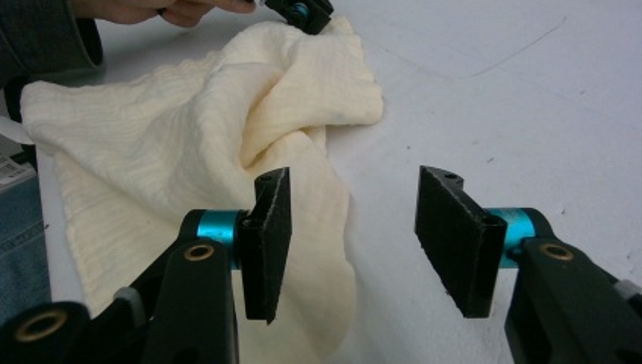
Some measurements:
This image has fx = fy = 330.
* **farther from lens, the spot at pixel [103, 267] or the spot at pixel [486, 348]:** The spot at pixel [103, 267]
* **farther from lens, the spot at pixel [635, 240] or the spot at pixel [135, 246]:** The spot at pixel [135, 246]
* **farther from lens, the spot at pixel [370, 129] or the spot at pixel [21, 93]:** The spot at pixel [21, 93]
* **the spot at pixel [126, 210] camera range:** 18.9 cm
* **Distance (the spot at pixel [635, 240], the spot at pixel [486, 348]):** 8.4 cm
